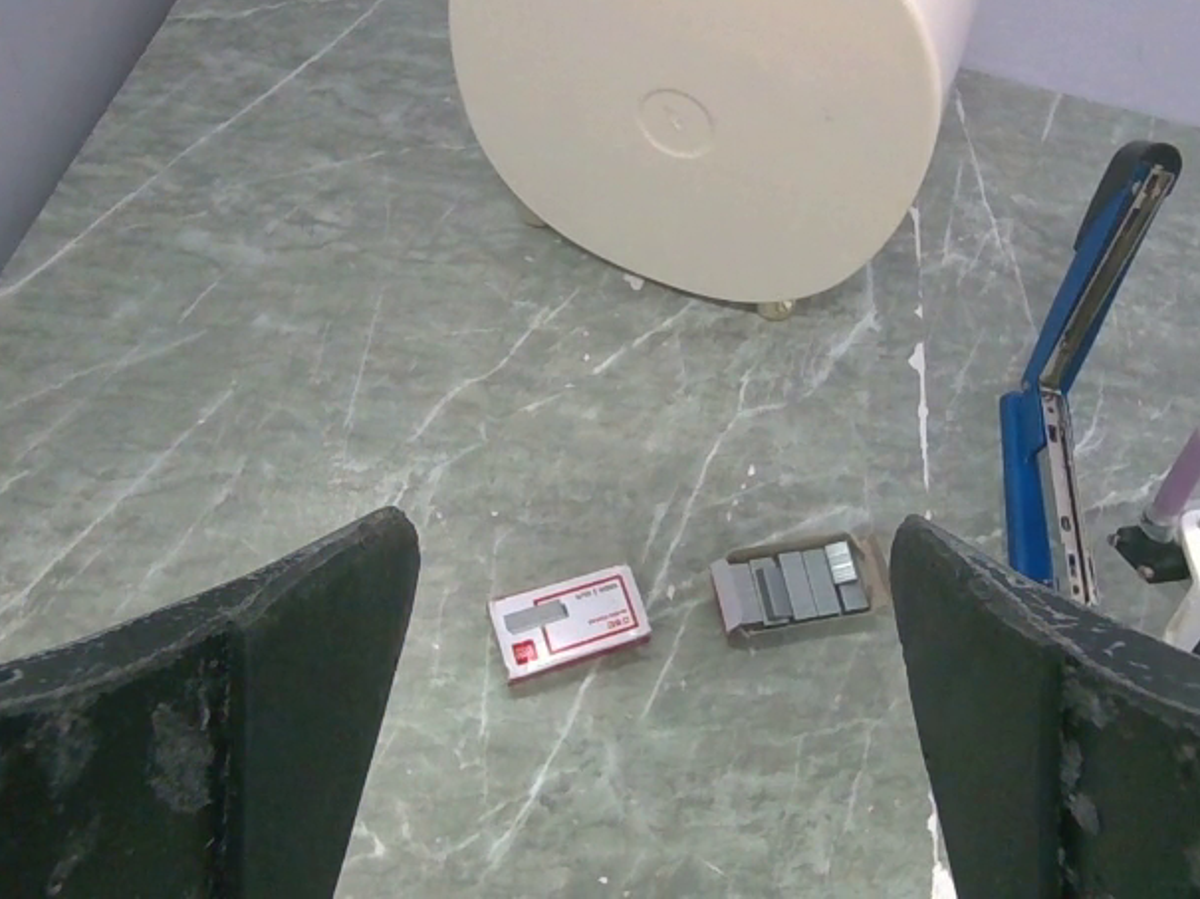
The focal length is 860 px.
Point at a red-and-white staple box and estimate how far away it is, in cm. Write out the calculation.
Pixel: (570, 624)
Edges: (498, 643), (640, 596)
Size in pixels = √((640 - 498)² + (643 - 596)²) = 150 px
Real size ≈ 6.7 cm
Distance = focal length × real size / size in pixels = 860 × 6.7 / 150 = 38.4 cm
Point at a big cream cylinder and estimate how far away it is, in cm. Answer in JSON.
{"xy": [701, 106], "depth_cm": 37.8}
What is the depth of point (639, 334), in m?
0.494
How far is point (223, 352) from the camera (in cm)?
44.2
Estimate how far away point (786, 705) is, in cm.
41.0
